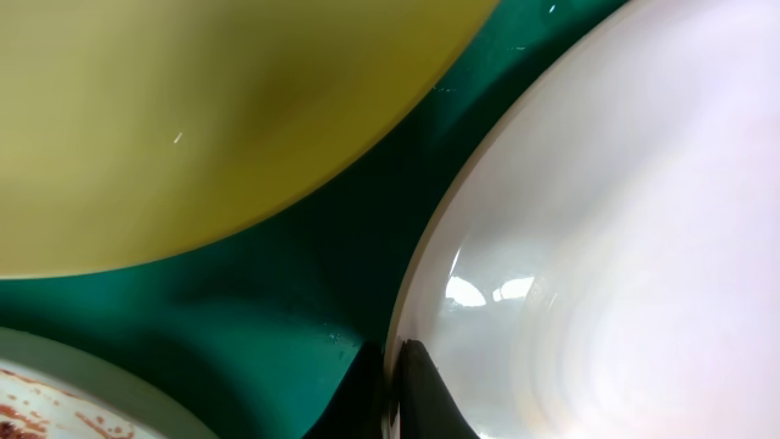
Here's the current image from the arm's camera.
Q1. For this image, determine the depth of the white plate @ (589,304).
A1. 10.0 cm

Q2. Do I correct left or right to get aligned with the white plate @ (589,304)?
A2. right

